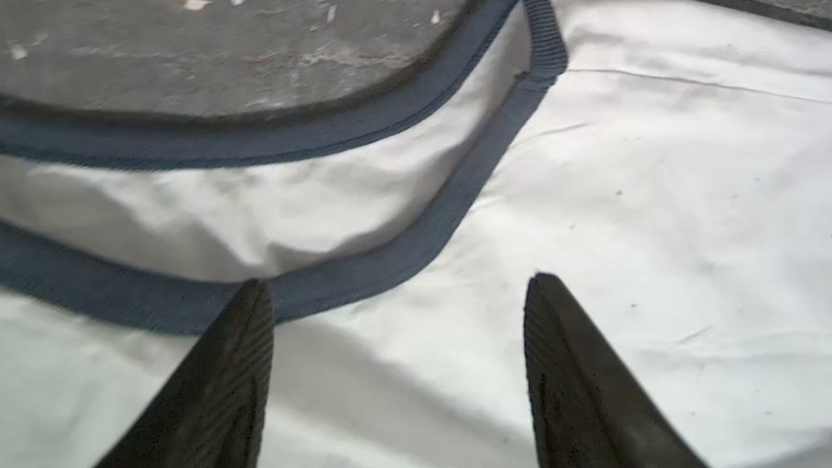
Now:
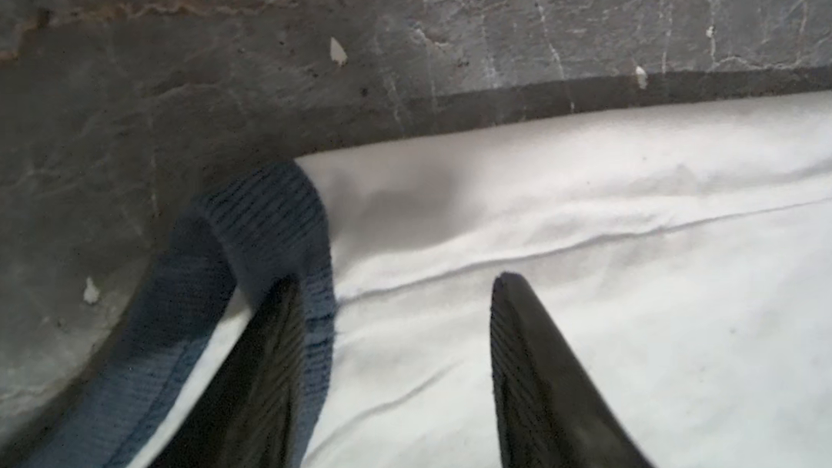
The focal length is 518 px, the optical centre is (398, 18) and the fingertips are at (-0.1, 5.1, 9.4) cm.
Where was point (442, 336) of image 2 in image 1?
[592, 102]
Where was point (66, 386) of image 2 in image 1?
[414, 62]
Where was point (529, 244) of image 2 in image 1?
[643, 67]
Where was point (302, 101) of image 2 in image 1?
out of view
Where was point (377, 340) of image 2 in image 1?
[563, 93]
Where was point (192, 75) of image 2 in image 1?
out of view
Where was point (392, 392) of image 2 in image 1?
[562, 123]
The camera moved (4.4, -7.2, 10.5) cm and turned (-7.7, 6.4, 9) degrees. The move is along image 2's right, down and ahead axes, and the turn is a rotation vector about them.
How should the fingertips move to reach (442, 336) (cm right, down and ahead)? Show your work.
Match in image 1: (592, 102)
Lens distortion: small
With the camera's turn undone = (592, 102) rotated by (7.7, -6.4, -9) degrees = (532, 5)
Parallax in y = 5 - 336 = -331 px
Pixels from centre = 5 - 18 = -13 px
Depth = (focal length * move down - pixels from centre * move ahead) / parallax = (518 * (-7.2) - (-13) * 10.5) / (-331) = (-3729.6 - (-136.5)) / (-331) = -3593.1 / (-331) = 10.9 cm
Right of the camera: about 0.9 cm
Down from the camera: about 6.3 cm
Offset = (right, down, depth) - fingertips = (0.9, 6.3, 10.9) - (-0.1, 5.1, 9.4) = (1.0, 1.2, 1.5) cm
Would the fingertips close on that exact spot? maybe
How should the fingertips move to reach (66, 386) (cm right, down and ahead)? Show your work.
Match in image 1: (414, 62)
Lens distortion: small
With the camera's turn undone = (414, 62) rotated by (7.7, -6.4, -9) degrees = (357, -6)
Parallax in y = -6 - 386 = -392 px
Pixels from centre = -6 - 18 = -24 px
Depth = (focal length * move down - pixels from centre * move ahead) / parallax = (518 * (-7.2) - (-24) * 10.5) / (-392) = (-3729.6 - (-252)) / (-392) = -3477.6 / (-392) = 8.9 cm
Right of the camera: about -5.7 cm
Down from the camera: about 5.9 cm
Offset = (right, down, depth) - fingertips = (-5.7, 5.9, 8.9) - (-0.1, 5.1, 9.4) = (-5.6, 0.8, -0.5) cm
Would the fingertips close on that exact spot? no
